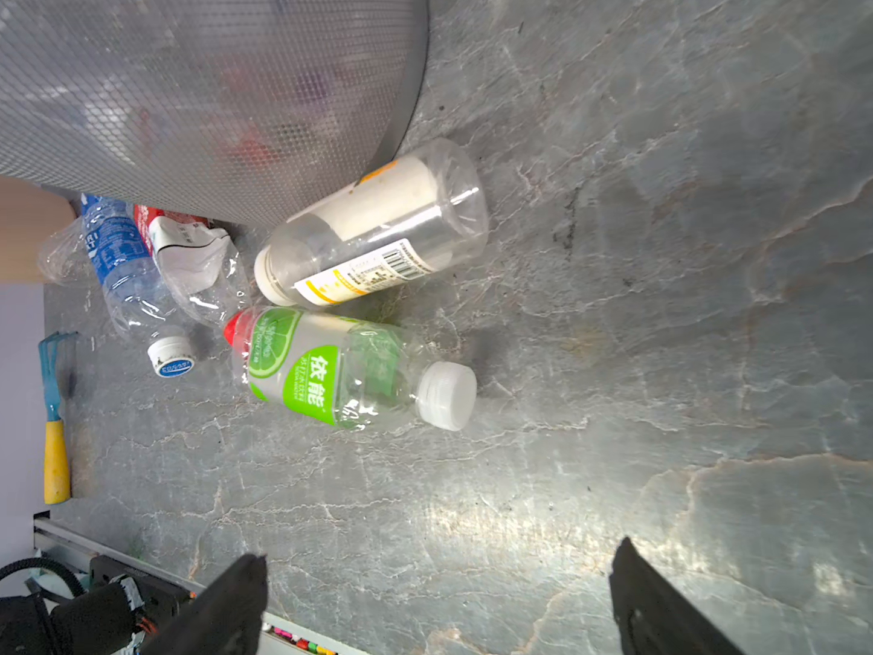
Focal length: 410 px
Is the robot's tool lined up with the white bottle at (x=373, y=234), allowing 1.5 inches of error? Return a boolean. False
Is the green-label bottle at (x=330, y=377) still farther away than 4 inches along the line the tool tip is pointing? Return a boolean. True
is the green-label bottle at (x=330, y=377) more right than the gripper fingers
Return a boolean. False
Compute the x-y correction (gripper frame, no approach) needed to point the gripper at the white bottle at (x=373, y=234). Left 3.1 centimeters, then up 4.0 centimeters.
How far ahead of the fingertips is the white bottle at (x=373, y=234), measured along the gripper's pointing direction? About 15.0 centimeters.
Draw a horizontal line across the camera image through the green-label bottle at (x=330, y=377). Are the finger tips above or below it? Below.
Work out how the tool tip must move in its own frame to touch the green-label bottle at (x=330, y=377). Left 5.7 centimeters, then down 2.8 centimeters, then forward 13.0 centimeters.
